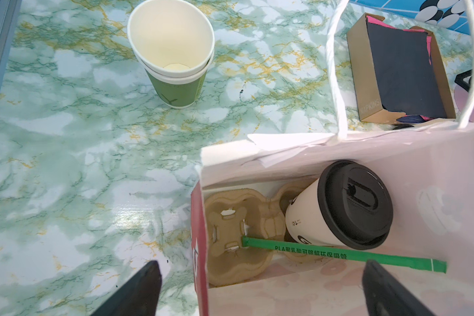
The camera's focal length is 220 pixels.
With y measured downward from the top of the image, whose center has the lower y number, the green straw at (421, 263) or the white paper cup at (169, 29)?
the white paper cup
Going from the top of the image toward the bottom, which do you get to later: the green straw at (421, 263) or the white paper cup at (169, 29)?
the green straw
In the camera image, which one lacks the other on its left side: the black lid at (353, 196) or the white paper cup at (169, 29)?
the white paper cup
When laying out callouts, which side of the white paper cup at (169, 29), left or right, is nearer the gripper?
right
